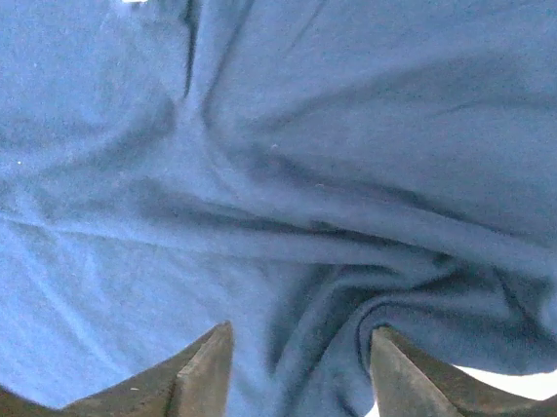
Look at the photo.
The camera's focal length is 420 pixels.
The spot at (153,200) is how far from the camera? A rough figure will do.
18 cm

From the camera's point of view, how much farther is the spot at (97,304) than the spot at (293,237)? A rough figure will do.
3 cm

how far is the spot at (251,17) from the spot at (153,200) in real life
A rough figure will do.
8 cm

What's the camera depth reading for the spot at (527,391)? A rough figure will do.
17 cm

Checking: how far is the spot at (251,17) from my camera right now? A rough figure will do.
15 cm

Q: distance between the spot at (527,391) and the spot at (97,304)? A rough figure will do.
20 cm

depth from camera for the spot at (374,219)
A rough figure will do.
16 cm

